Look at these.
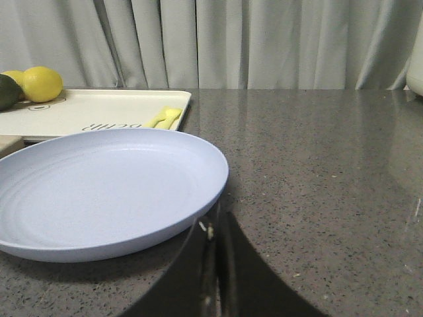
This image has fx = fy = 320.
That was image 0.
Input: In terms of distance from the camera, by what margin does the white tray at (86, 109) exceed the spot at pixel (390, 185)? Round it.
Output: 26 centimeters
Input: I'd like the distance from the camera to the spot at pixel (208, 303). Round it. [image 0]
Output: 7 centimeters
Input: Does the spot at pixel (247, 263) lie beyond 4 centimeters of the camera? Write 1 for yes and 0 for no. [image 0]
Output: 1
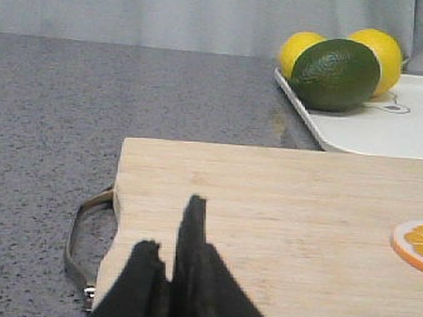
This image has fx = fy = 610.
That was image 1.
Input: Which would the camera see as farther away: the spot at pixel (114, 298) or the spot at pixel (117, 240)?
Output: The spot at pixel (117, 240)
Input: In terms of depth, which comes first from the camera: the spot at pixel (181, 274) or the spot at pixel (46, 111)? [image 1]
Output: The spot at pixel (181, 274)
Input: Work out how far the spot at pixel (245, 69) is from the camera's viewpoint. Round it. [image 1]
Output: 72 centimeters
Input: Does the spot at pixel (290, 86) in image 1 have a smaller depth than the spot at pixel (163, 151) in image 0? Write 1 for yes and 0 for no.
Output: 0
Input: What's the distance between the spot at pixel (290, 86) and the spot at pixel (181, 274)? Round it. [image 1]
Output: 46 centimeters
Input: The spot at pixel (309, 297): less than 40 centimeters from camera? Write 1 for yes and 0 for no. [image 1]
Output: 1
